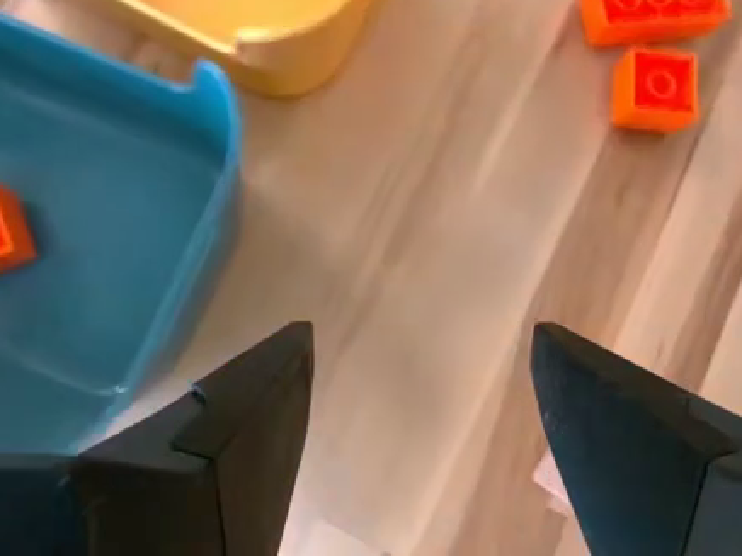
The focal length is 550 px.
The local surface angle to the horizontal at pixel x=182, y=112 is 85 deg.
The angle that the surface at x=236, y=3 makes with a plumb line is 88 deg.
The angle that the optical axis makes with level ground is 82 deg.
